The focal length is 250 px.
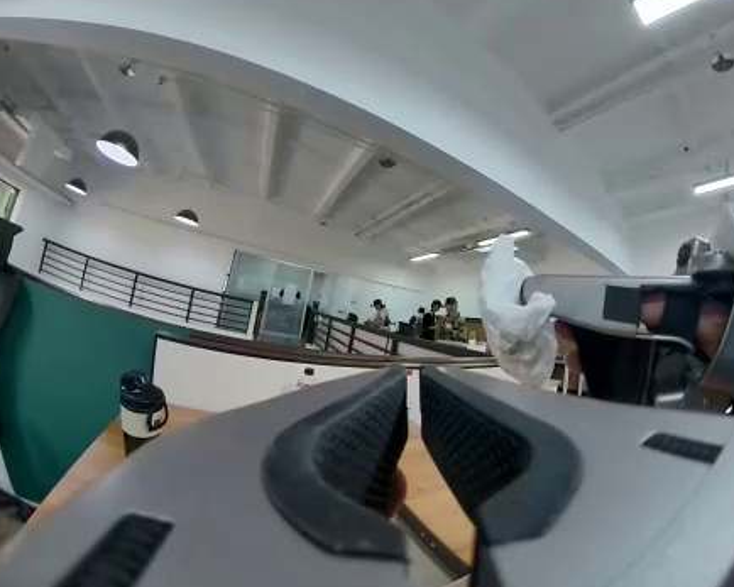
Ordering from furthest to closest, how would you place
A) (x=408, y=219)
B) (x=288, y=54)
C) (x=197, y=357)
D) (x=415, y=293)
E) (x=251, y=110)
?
(x=415, y=293) → (x=408, y=219) → (x=251, y=110) → (x=288, y=54) → (x=197, y=357)

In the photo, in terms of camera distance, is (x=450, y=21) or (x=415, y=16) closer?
(x=415, y=16)

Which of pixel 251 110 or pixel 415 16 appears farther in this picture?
pixel 251 110

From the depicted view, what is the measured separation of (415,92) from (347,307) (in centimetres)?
477.4

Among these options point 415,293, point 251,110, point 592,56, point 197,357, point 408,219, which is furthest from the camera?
point 415,293

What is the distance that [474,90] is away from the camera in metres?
1.404

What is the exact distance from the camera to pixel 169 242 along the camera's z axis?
5.044 meters

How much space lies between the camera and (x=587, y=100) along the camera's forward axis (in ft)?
4.765

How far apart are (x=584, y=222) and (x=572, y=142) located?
41.23 inches

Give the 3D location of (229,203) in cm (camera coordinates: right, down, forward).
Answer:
(-316.0, -189.8, 528.4)

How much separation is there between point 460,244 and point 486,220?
73.8cm

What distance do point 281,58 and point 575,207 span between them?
2764 millimetres

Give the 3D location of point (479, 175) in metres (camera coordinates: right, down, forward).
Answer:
(0.696, -0.732, 1.373)

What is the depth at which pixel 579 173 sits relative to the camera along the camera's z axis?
2052 mm

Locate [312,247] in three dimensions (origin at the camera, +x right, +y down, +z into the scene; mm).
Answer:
(-1328, -1065, 6045)

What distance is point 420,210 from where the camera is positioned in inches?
188.50

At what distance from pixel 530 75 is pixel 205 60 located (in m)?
2.689

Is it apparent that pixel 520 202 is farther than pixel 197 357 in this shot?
Yes

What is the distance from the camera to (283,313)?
6076mm

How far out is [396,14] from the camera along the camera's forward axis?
3.742 feet

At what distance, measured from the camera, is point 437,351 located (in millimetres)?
2208

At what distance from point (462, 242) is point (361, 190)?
2353 millimetres

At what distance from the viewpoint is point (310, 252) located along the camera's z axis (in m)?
6.040
